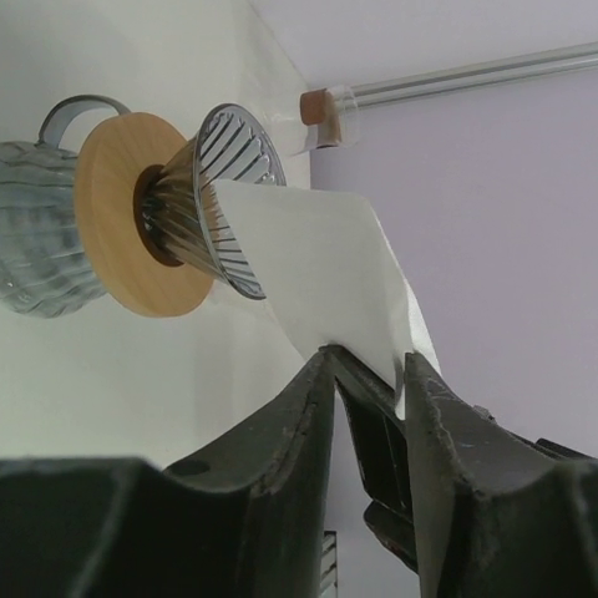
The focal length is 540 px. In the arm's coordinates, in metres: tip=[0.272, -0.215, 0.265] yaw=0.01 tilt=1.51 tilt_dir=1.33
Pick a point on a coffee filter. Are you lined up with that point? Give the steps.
Coffee filter: at (330, 267)
Spot straight below the gripper: left of the picture
Gap right in the picture ≈ -0.010 m (as if seen from straight overhead; perspective puts the point's pixel right of the landing spot)
Gap up in the picture ≈ 0.027 m
Picture right, in the arm's axes = (cos(yaw), sin(yaw)) = (cos(0.01), sin(0.01)) = (1.000, 0.010)
Picture up, in the arm's axes = (-sin(yaw), cos(yaw)) = (-0.010, 1.000)
Move = gap right * picture right + gap up * picture up = -0.010 * (1.000, 0.010) + 0.027 * (-0.010, 1.000) = (-0.010, 0.027) m
Target = tip + move = (0.272, -0.215) + (-0.010, 0.027) = (0.262, -0.188) m
Length of the move = sqrt((-0.010)^2 + 0.027^2) = 0.029 m
Lined up (within 0.02 m)? 0.029 >= 0.02, so no
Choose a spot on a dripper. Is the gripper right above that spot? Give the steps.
Dripper: at (181, 208)
Spot straight below the gripper: left of the picture
Gap right in the picture ≈ 0.057 m
Gap up in the picture ≈ 0.110 m
Picture right, in the arm's axes = (cos(yaw), sin(yaw)) = (cos(0.01), sin(0.01)) = (1.000, 0.010)
Picture up, in the arm's axes = (-sin(yaw), cos(yaw)) = (-0.010, 1.000)
Move = gap right * picture right + gap up * picture up = 0.057 * (1.000, 0.010) + 0.110 * (-0.010, 1.000) = (0.056, 0.111) m
Target = tip + move = (0.272, -0.215) + (0.056, 0.111) = (0.328, -0.104) m
Length of the move = sqrt(0.056^2 + 0.111^2) = 0.124 m
Lined up (within 0.02 m)? 0.124 >= 0.02, so no
